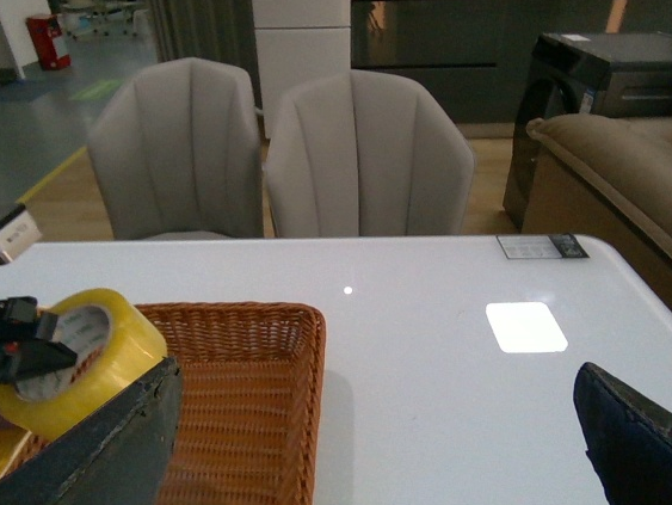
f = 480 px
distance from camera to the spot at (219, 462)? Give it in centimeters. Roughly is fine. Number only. 43
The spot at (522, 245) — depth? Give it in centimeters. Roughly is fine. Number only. 80
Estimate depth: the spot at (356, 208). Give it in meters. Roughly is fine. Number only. 1.11
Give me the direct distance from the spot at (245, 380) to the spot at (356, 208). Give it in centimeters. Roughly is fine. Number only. 66
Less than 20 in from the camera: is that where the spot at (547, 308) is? No.
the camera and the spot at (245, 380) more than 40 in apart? No.
